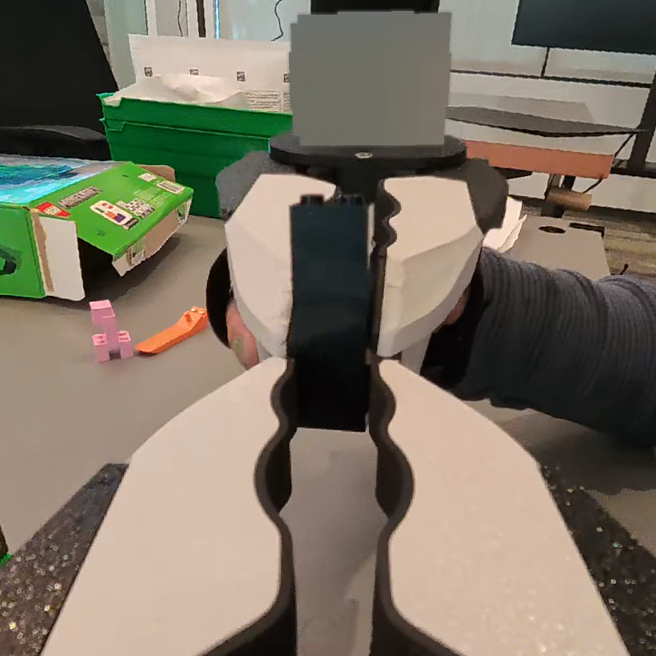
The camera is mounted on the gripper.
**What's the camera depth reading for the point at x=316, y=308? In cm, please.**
12.5 cm.

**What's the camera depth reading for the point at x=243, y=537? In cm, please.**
7.8 cm.

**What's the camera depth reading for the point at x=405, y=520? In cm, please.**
8.1 cm.

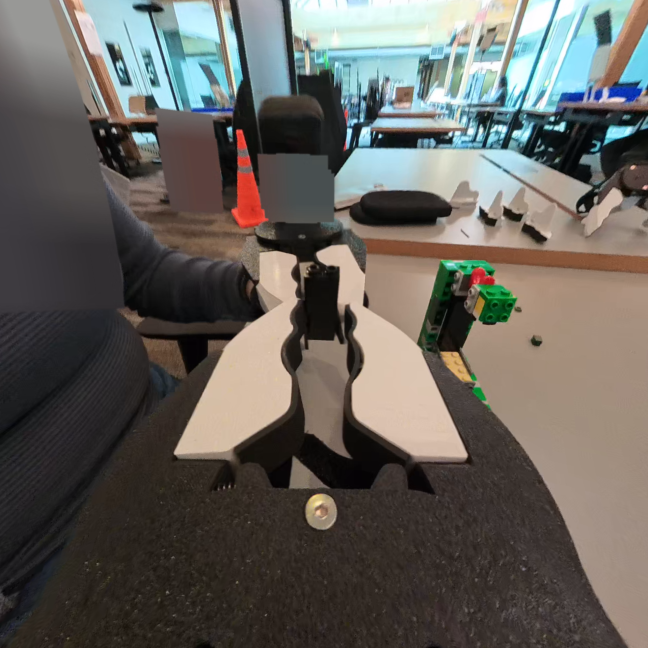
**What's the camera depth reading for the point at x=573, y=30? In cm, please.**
443.1 cm.

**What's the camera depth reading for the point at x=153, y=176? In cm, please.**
415.1 cm.

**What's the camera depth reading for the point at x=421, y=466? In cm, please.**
6.1 cm.

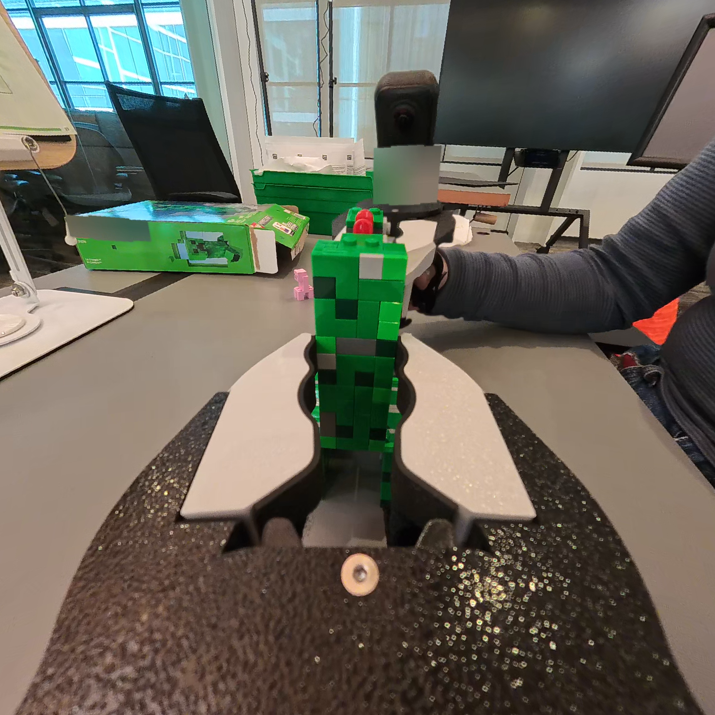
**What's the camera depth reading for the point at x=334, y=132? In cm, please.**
383.0 cm.

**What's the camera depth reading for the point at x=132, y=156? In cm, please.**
300.9 cm.

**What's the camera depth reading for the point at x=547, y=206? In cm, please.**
265.3 cm.

